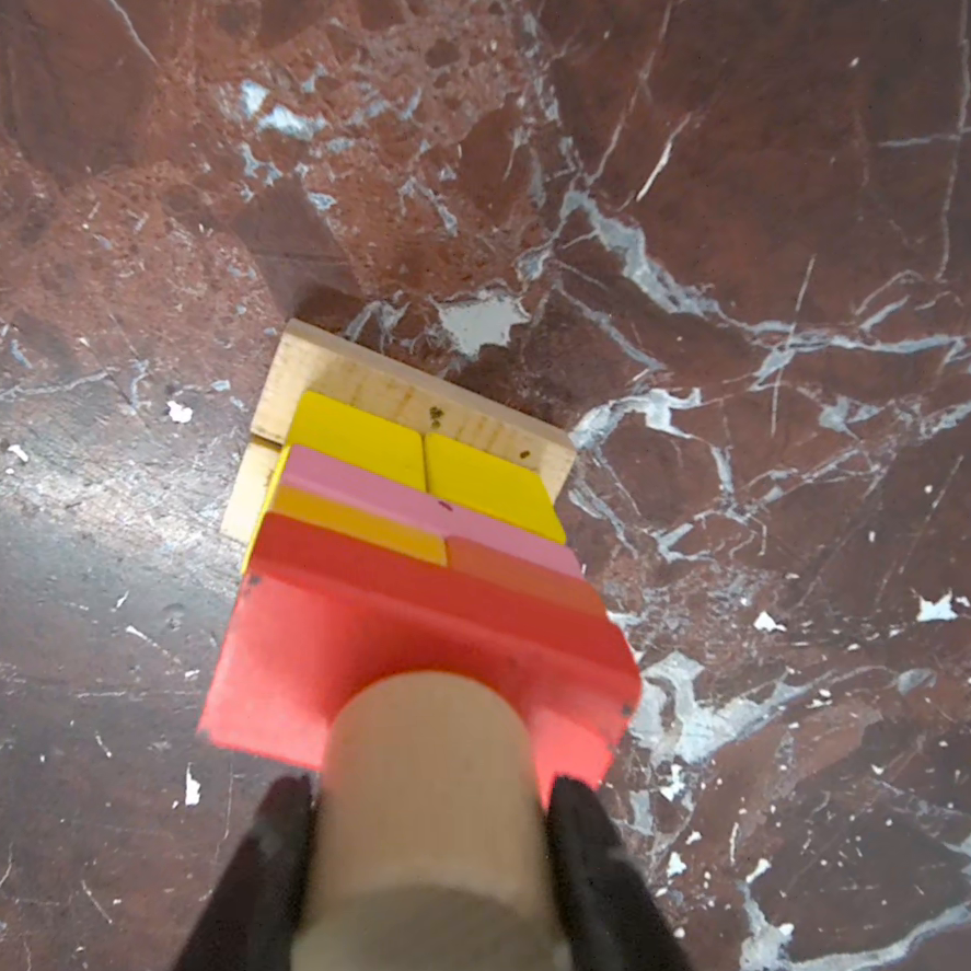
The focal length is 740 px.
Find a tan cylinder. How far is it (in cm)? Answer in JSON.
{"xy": [427, 865], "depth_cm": 7.5}
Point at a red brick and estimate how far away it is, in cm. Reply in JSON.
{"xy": [296, 673], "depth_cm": 10.5}
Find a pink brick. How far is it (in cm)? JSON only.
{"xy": [370, 487], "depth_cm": 13.6}
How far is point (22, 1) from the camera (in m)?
0.158
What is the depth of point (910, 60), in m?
0.168
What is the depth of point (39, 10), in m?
0.158
